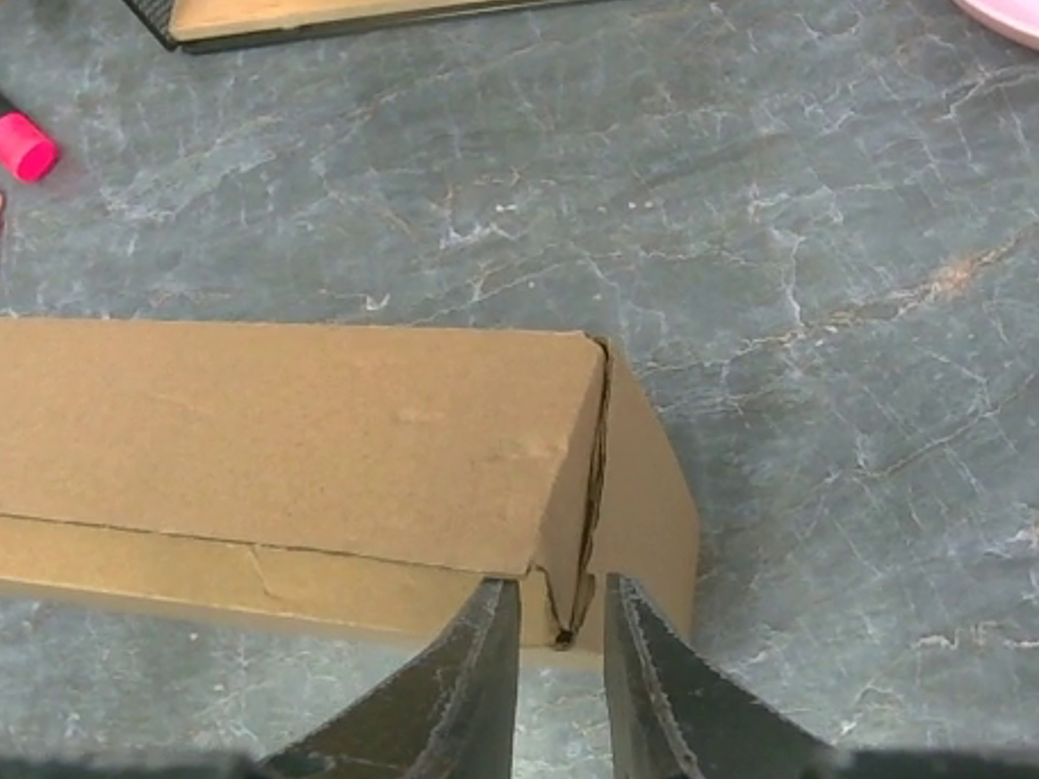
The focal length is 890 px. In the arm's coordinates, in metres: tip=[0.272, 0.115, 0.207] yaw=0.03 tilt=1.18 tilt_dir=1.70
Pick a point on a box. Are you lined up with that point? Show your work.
Box: pixel (285, 477)
Spot straight below the gripper: (591, 612)
Gap right in the picture ≈ -0.056 m
Gap up in the picture ≈ 0.027 m
Picture right, in the arm's axes = (cos(yaw), sin(yaw)) = (cos(0.03), sin(0.03)) = (1.000, 0.030)
Picture up, in the arm's axes = (-sin(yaw), cos(yaw)) = (-0.030, 1.000)
Move = gap right · picture right + gap up · picture up = -0.056 · (1.000, 0.030) + 0.027 · (-0.030, 1.000) = (-0.057, 0.025) m
Target = tip + move = (0.272, 0.115) + (-0.057, 0.025) = (0.215, 0.140) m
Distance to move = √((-0.057)² + 0.025²) = 0.062 m
Lined up (within 0.02 m)? 0.062 ≥ 0.02, so no
